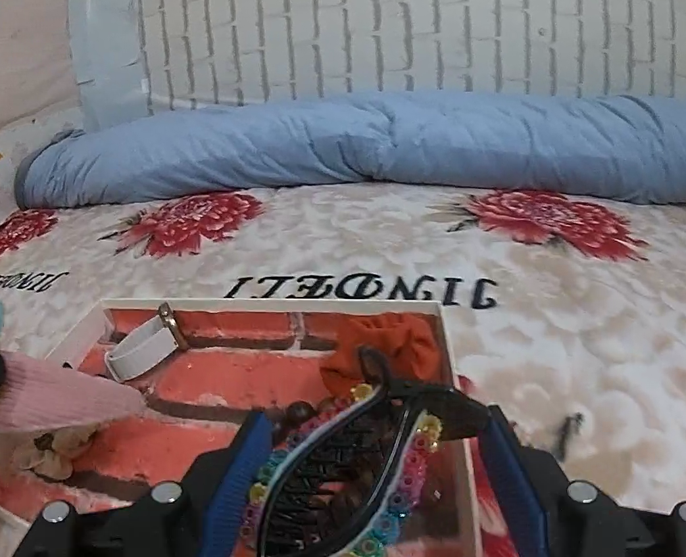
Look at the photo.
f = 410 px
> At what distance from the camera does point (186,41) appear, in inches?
39.9 in.
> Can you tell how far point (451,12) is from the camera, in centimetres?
87.6 cm.
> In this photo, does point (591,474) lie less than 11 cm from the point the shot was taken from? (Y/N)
N.
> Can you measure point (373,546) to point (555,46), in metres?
1.187 m.
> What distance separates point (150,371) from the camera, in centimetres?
30.9 cm.
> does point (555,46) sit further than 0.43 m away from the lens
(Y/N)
Y.
